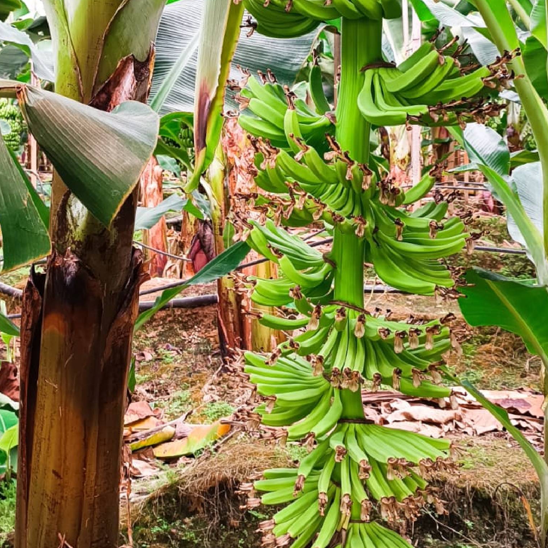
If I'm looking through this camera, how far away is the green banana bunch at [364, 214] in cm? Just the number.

117.1

